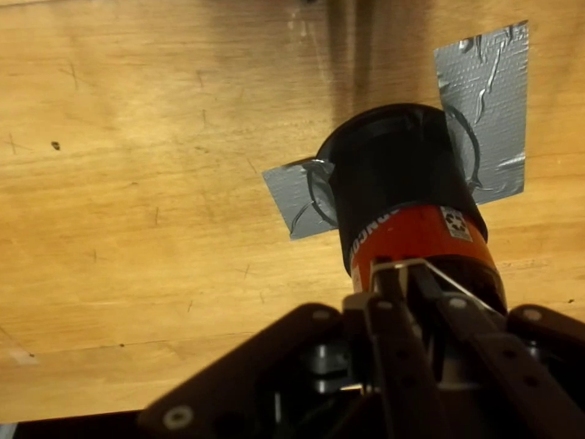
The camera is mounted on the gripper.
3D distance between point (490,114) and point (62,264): 32.4 cm.
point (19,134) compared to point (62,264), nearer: Point (19,134).
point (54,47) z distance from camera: 23.2 cm.
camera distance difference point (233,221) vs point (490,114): 5.9 cm.
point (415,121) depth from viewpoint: 25.8 cm.
